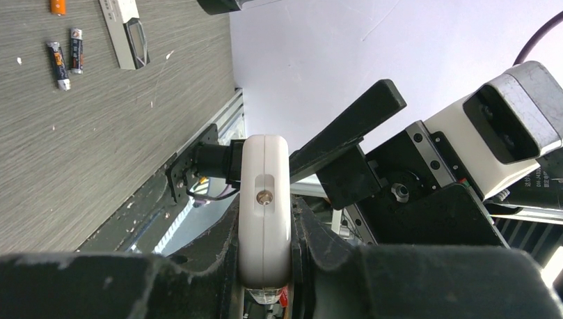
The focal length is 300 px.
Pixel (536, 125) sits 5.4 in from the camera.
The segment joining pixel (501, 157) and pixel (35, 112) has a length of 13.8 in.
The segment joining pixel (417, 232) and pixel (246, 91) has a length of 26.6 in.
Measured from the camera, pixel (417, 232) is 7.9 in away.
In this image, the depth of pixel (246, 91) is roughly 31.8 in.
